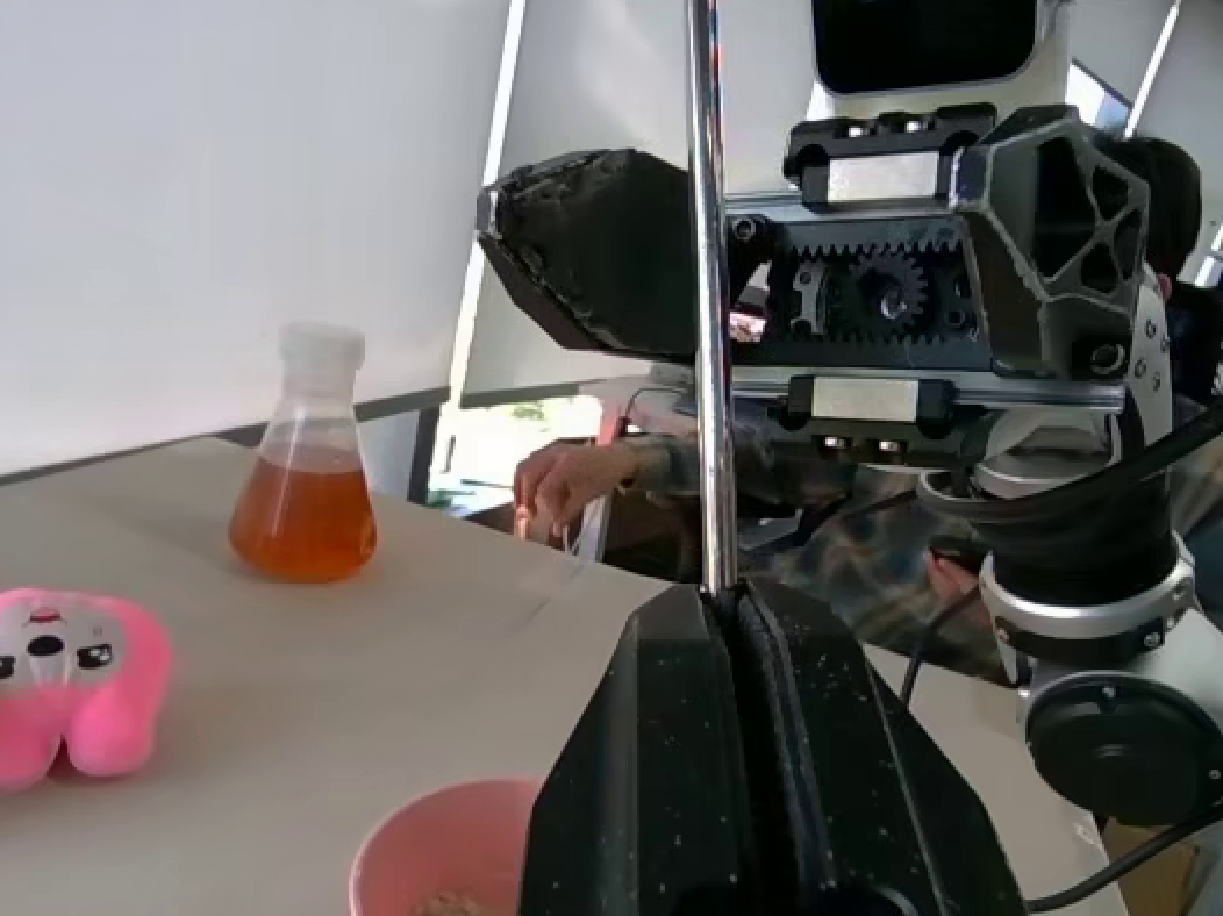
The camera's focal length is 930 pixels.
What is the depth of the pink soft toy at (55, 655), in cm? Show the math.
True size ≈ 7.7 cm
Edge pixels: (48, 590), (67, 761)
Apparent size = √((67 - 48)² + (761 - 590)²) = 172 px
Depth = focal length · true size / apparent size = 930 · 7.7 / 172 = 41.6 cm
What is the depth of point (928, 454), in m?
0.152
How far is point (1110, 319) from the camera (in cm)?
13.9
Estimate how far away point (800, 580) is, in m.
1.064
